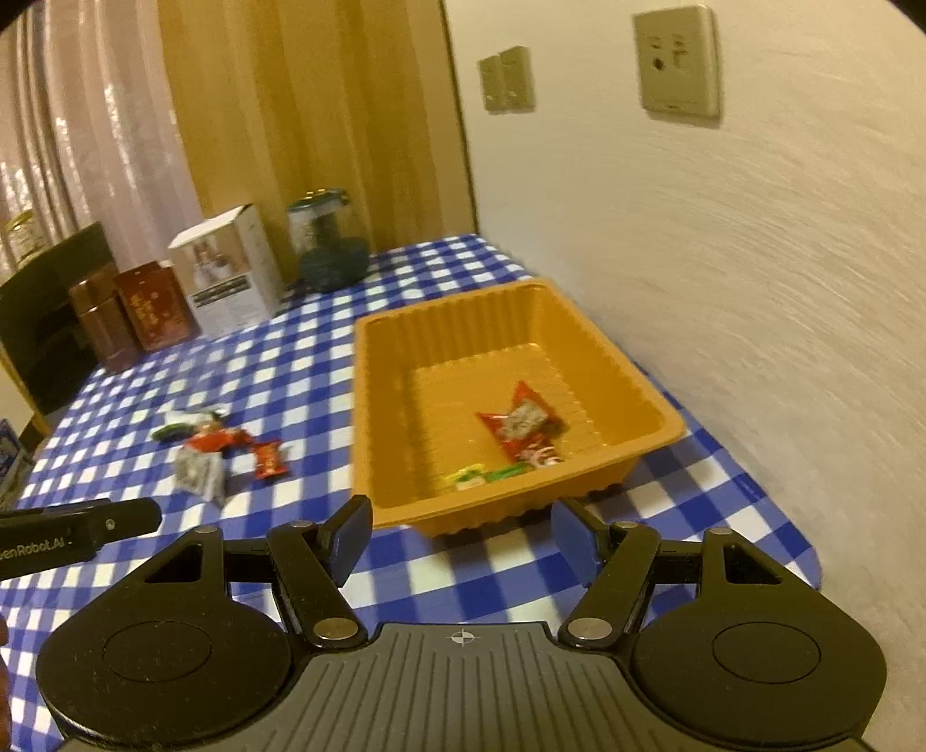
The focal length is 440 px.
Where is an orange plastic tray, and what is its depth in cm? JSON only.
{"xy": [432, 364], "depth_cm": 46.6}
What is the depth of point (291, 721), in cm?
3.8
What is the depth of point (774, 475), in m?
0.257
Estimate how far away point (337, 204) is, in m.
0.617
